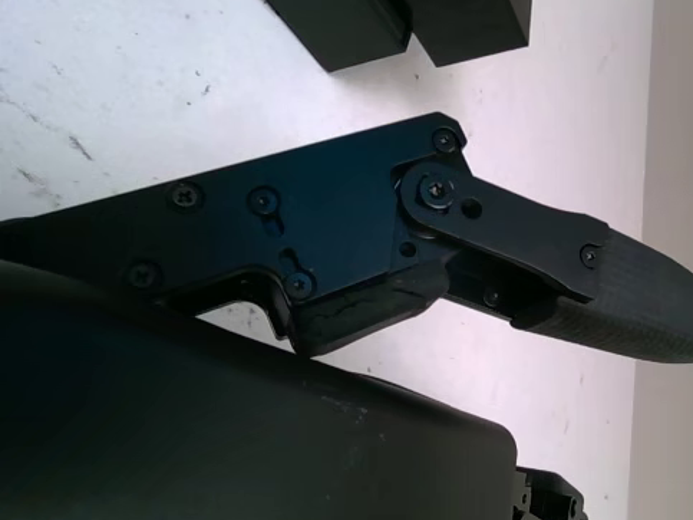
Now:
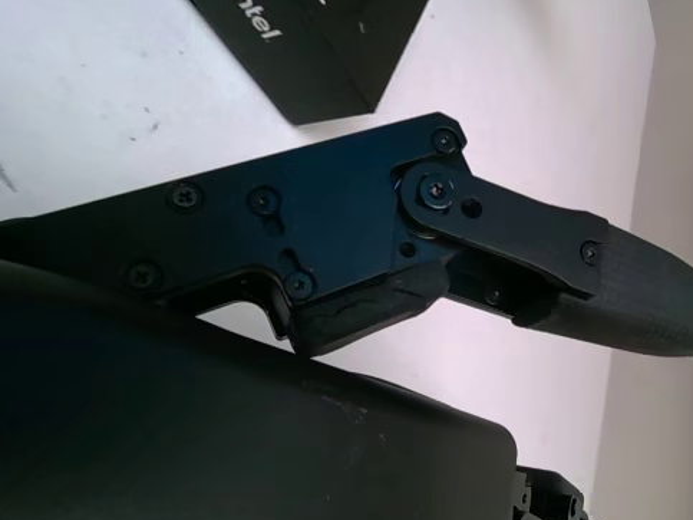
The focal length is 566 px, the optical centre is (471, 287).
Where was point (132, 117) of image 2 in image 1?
[185, 81]
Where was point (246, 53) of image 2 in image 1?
[280, 9]
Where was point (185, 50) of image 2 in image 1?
[224, 10]
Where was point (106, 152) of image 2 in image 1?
[167, 118]
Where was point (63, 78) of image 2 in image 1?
[120, 46]
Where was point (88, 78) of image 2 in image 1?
[141, 44]
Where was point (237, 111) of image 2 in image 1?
[277, 69]
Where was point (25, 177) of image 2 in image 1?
[99, 147]
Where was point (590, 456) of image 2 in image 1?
[623, 391]
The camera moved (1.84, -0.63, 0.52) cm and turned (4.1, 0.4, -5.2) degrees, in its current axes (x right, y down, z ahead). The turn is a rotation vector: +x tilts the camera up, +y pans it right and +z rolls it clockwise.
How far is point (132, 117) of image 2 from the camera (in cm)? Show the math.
Same point in image 1: (185, 81)
Lens distortion: small
With the camera's turn undone = (185, 81) rotated by (-4.1, -0.4, 5.2) degrees = (205, 101)
Parallax in x = 205 - 132 = 73 px
Pixels from centre = 205 - 471 = -266 px
Depth = (focal length × move right - pixels from centre × move ahead) / parallax = (566 × 1.84 - (-266) × 0.52) / 73 = (1041.44 - (-138.32)) / 73 = 1179.76 / 73 = 16.2 cm
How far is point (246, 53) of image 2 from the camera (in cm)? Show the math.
Same point in image 1: (280, 9)
Lens distortion: small
With the camera's turn undone = (280, 9) rotated by (-4.1, -0.4, 5.2) degrees = (305, 41)
Parallax in x = 305 - 246 = 59 px
Pixels from centre = 305 - 471 = -166 px
Depth = (focal length × move right - pixels from centre × move ahead) / parallax = (566 × 1.84 - (-166) × 0.52) / 59 = (1041.44 - (-86.32)) / 59 = 1127.76 / 59 = 19.1 cm
